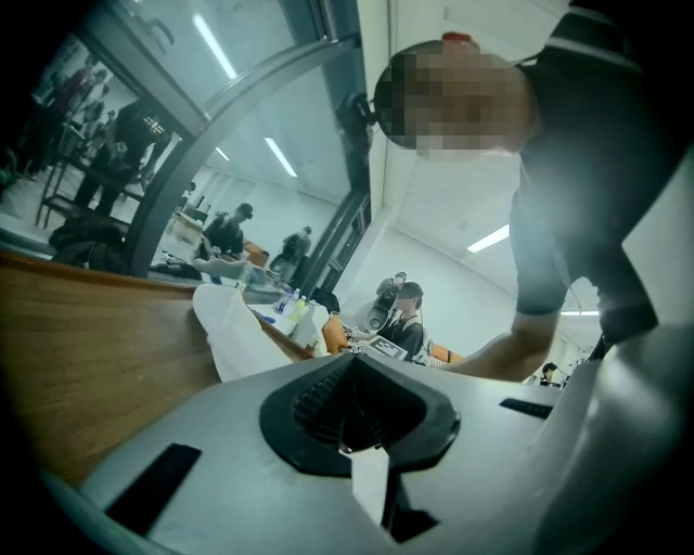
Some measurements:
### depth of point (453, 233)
Roughly 2962 millimeters from the viewpoint.

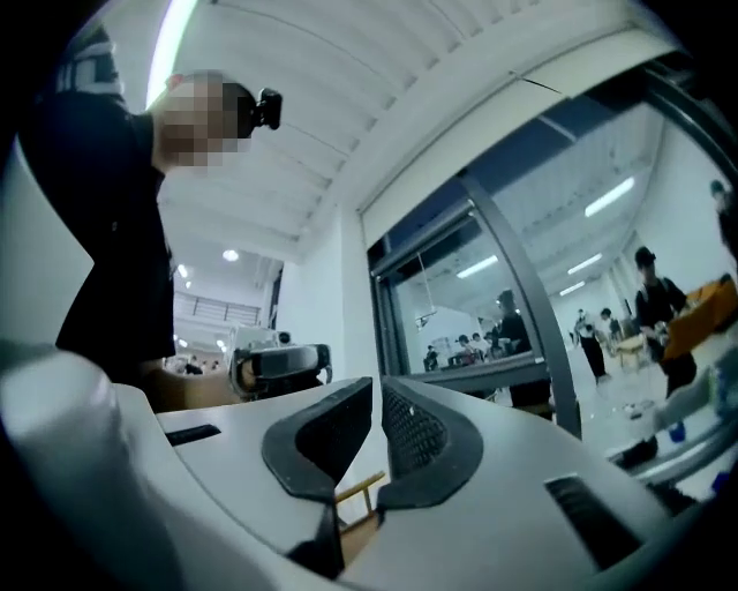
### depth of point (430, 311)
Roughly 942 millimeters from the viewpoint.

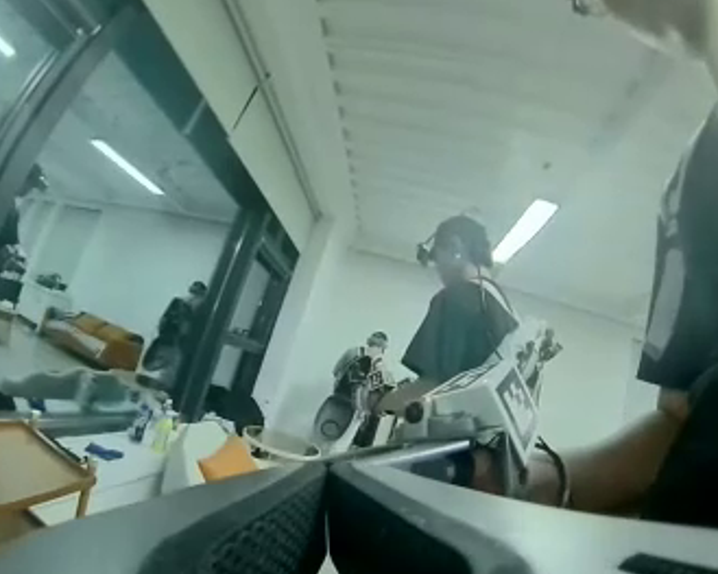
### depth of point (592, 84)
Roughly 1497 millimeters from the viewpoint.

